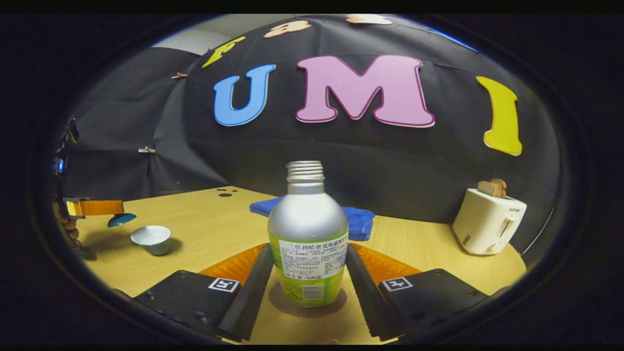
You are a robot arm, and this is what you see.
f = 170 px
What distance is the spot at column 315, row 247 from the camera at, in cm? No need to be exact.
Approximately 10 centimeters.
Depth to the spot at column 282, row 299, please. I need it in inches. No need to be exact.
Approximately 5 inches.
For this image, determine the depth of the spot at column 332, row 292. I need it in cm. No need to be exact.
Approximately 11 centimeters.
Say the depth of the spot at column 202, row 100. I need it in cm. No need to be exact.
Approximately 50 centimeters.
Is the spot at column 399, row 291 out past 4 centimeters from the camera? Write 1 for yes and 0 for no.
1
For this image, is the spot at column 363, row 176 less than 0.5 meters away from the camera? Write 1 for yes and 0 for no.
1
